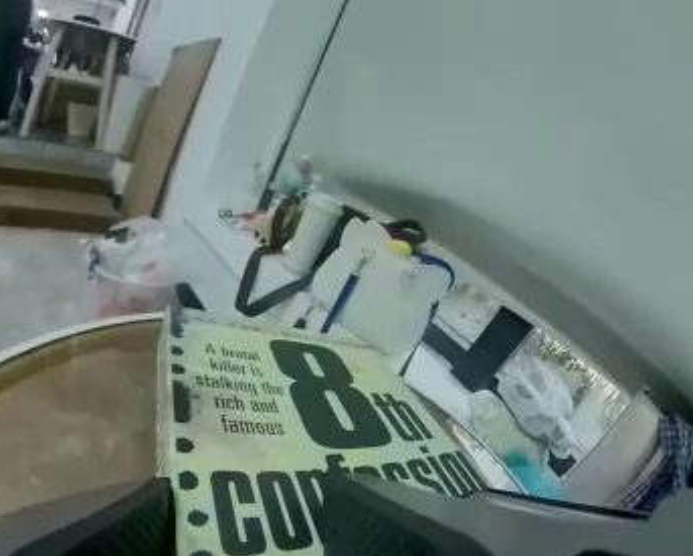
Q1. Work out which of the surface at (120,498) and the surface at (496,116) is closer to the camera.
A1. The surface at (120,498).

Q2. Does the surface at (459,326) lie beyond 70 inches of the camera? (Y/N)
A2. N.

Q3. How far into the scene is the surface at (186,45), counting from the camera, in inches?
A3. About 48.7 inches.

